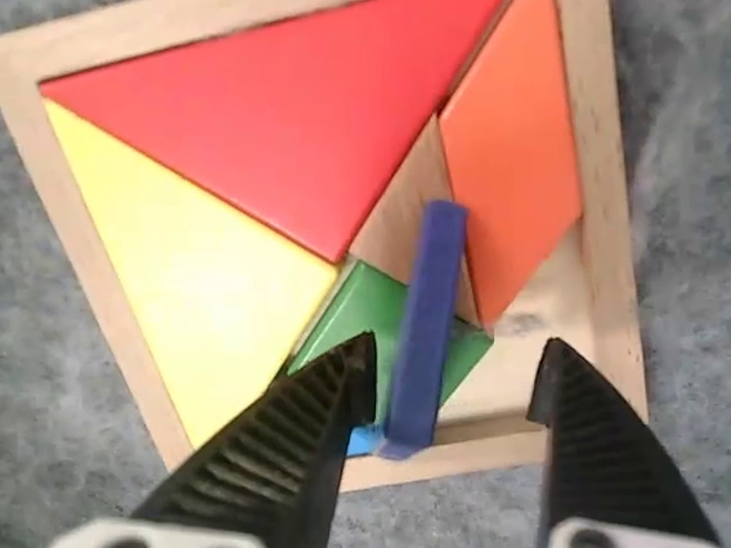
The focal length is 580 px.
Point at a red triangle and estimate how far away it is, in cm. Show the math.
Location: (282, 120)
Endpoints: (279, 22), (339, 259)
Apparent span = sqrt((339 - 279)^2 + (259 - 22)^2) = 244 px
Actual span: about 4.8 cm
Distance = focal length * actual span / apparent span = 580 * 4.8 / 244 = 11.4 cm
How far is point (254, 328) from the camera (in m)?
0.134
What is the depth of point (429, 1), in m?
0.107
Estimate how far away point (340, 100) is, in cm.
11.4
